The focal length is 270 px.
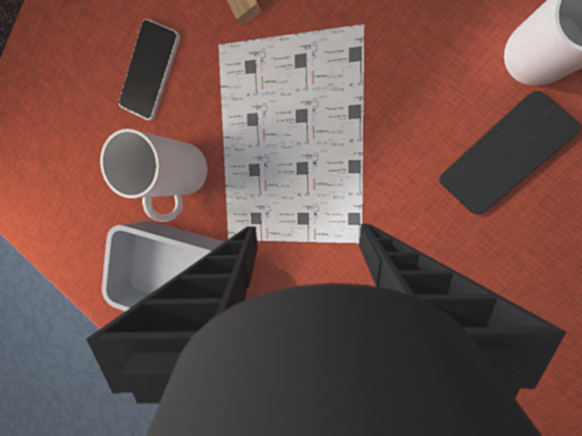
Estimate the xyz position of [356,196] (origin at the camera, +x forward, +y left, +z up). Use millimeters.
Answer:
(390, -95, 31)

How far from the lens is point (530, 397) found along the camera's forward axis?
1.229ft

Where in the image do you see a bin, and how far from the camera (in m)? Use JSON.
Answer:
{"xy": [147, 259], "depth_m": 0.475}

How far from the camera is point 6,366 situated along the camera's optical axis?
161.9 cm

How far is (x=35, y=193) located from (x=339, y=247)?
57.6 cm

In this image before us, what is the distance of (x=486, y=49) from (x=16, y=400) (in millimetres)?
2648

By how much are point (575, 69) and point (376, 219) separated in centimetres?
25.9

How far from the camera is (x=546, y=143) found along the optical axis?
32.8cm

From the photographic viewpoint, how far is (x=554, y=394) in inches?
14.48

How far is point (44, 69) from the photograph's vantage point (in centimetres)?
47.6

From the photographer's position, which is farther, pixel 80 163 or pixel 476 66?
pixel 80 163

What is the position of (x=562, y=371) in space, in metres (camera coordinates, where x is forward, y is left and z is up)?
(0.362, -0.363, -0.206)

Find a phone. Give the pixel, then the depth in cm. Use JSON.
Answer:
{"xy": [509, 152], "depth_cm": 33.7}

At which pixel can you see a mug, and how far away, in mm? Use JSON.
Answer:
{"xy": [138, 168], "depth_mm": 398}

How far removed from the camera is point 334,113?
1.256 ft

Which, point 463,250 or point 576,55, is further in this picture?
point 463,250

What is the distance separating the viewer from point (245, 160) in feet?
1.374

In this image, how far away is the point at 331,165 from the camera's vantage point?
392 mm

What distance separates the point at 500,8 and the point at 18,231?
864 mm
